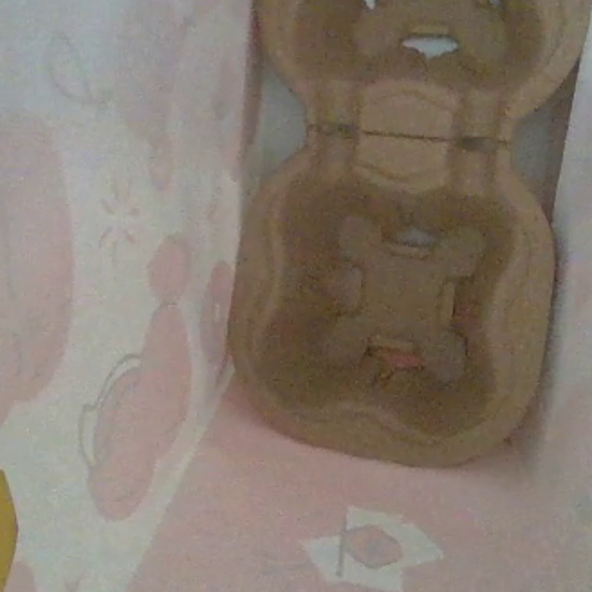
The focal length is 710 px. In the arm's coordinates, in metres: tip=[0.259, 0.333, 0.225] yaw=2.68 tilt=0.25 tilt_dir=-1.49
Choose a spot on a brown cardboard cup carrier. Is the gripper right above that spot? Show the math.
Brown cardboard cup carrier: pixel (403, 269)
Spot straight below the gripper: (375, 220)
Error right in the image ≈ 0.011 m
Error up in the image ≈ -0.020 m
Image right, in the arm's axes = (cos(yaw), sin(yaw)) = (cos(2.68), sin(2.68)) = (-0.895, 0.445)
Image up, in the arm's axes = (-sin(yaw), cos(yaw)) = (-0.445, -0.895)
Move = error right × image right + error up × image up = 0.011 × (-0.895, 0.445) + (-0.020) × (-0.445, -0.895) = (-0.001, 0.023) m
New position = tip + move = (0.259, 0.333) + (-0.001, 0.023) = (0.258, 0.356) m
Distance to move = √((-0.001)² + 0.023²) = 0.023 m
Lined up (within 0.02 m)? 0.023 ≥ 0.02, so no
